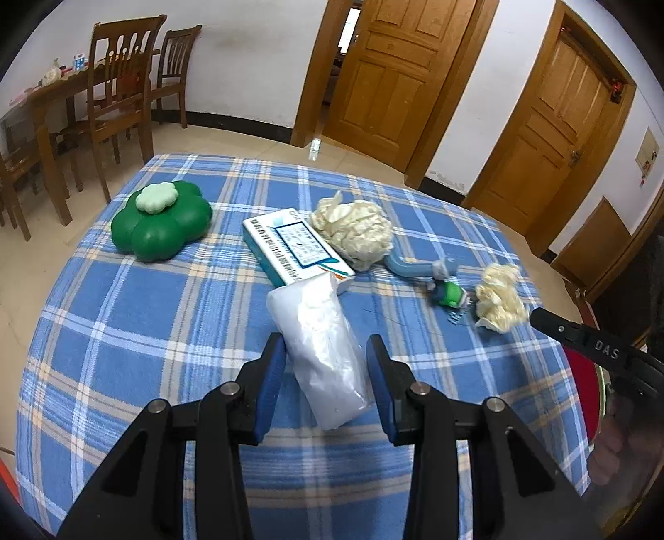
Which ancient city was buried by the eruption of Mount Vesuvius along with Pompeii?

Herculaneum was buried along with Pompeii.

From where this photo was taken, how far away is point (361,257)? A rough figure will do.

That's 19 centimetres.

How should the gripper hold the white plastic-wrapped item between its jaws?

Gently, without tearing the plastic

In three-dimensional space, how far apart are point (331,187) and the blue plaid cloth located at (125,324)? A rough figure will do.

I'd say 26 centimetres.

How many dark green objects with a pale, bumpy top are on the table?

There is one.

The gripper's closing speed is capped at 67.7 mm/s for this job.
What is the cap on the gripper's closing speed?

The closing speed is capped at 67.7 mm/s.

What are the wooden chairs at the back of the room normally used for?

Sitting on

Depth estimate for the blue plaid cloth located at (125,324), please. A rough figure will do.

The camera is 13 centimetres from the blue plaid cloth located at (125,324).

